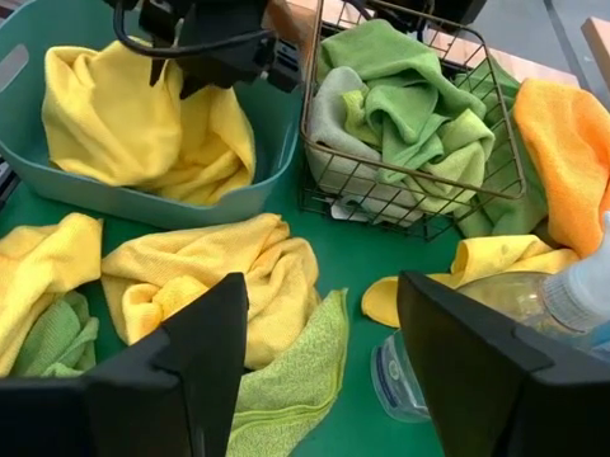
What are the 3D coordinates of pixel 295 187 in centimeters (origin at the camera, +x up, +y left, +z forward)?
(4.9, 1.2, 49.3)

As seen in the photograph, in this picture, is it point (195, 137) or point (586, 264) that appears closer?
point (586, 264)

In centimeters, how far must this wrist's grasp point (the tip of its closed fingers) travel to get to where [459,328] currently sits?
4.1

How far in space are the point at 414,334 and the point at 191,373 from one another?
55 mm

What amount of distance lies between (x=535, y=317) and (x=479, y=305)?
7.34 inches

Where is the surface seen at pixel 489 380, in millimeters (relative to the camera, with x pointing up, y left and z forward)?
(-25, -30, 69)

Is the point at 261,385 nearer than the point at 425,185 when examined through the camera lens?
Yes

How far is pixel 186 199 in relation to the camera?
1.327 ft

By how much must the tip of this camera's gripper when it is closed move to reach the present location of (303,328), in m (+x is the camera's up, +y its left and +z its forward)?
(-0.066, 0.006, 0.238)

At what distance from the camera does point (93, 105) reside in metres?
0.330

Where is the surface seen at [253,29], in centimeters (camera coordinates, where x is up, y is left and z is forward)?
(14.6, 3.8, 30.0)

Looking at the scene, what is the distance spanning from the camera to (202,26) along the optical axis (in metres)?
0.293

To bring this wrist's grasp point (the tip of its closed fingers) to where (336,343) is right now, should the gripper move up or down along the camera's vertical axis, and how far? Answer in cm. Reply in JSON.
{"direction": "down", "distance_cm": 7.6}

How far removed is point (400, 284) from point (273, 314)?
250mm

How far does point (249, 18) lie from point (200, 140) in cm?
13.1

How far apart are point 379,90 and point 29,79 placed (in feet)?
1.167

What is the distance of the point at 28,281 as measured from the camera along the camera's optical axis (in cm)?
27.4

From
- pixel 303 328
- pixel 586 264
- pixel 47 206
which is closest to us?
pixel 586 264

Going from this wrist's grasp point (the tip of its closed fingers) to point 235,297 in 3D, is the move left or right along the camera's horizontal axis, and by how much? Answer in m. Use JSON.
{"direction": "left", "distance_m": 0.019}

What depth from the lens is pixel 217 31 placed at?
29.3 cm

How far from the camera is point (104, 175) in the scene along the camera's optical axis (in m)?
0.348

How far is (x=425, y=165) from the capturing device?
0.438 metres

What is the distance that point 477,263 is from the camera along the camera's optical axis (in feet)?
1.281

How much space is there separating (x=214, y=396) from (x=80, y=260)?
0.950 feet

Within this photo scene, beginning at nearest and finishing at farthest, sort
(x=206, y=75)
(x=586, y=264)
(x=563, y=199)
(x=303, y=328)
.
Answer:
(x=586, y=264)
(x=206, y=75)
(x=303, y=328)
(x=563, y=199)

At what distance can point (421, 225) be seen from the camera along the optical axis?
19.95 inches

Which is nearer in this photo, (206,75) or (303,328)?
(206,75)
